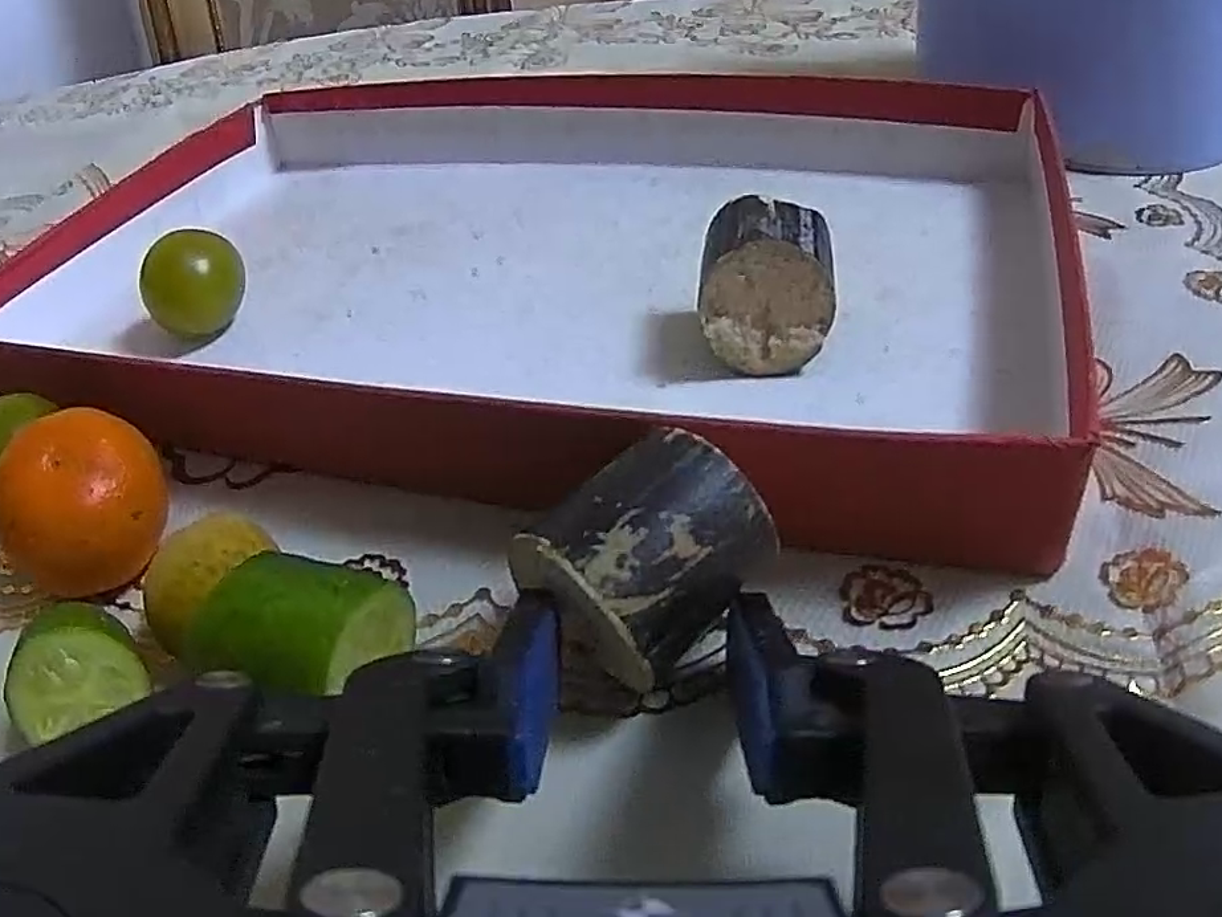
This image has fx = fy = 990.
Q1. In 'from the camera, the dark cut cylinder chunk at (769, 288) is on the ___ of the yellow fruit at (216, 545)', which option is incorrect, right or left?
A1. left

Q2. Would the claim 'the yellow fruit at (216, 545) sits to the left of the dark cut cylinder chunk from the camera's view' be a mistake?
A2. no

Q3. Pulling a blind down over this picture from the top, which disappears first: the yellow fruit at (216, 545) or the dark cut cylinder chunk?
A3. the dark cut cylinder chunk

